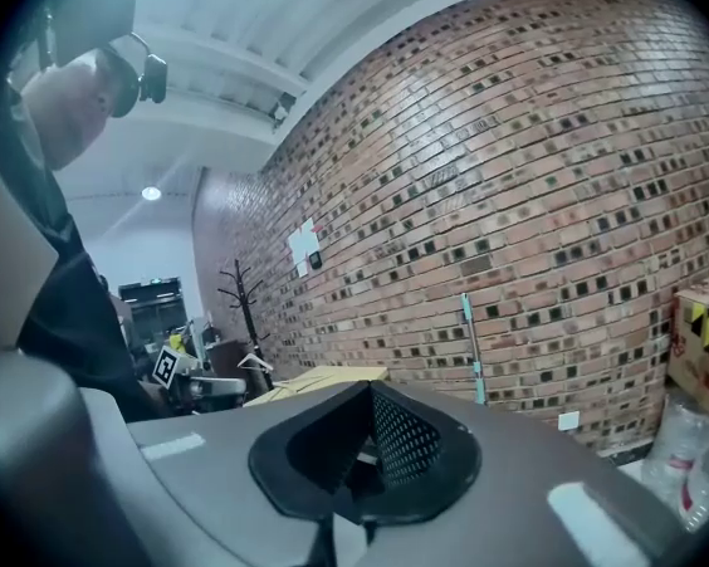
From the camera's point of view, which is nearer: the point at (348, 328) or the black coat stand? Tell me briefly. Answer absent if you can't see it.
The point at (348, 328) is closer to the camera.
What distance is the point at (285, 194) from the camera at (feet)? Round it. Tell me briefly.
Roughly 4 ft from the viewpoint.
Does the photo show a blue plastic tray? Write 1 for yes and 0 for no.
0
